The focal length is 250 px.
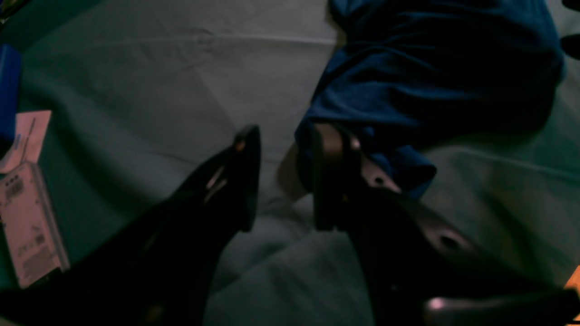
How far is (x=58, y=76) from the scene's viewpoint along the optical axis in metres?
0.280

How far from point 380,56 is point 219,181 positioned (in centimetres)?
21.9

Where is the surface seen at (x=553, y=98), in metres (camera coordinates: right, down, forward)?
(0.270, -0.070, 0.252)

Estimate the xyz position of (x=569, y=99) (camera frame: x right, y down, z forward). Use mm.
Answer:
(288, -70, 252)

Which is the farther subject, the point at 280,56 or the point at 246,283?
the point at 280,56

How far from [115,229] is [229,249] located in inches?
4.24

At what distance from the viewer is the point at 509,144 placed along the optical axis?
9.36 inches

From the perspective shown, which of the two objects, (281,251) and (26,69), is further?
(26,69)

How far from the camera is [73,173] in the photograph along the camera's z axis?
0.786 ft

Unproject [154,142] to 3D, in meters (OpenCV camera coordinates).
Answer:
(-0.142, -0.023, 0.248)

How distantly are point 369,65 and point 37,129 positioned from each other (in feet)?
1.149

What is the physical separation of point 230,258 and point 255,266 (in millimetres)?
22

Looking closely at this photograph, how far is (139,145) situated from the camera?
24.7cm

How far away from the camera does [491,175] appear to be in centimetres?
22.9

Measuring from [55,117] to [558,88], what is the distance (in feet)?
1.764

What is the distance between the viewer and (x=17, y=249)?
20.0 centimetres

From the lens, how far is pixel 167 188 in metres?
0.230

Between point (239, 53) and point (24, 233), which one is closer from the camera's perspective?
point (24, 233)

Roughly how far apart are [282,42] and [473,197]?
25.5 centimetres

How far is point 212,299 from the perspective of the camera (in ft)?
0.654

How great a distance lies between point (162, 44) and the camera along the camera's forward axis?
0.291 meters
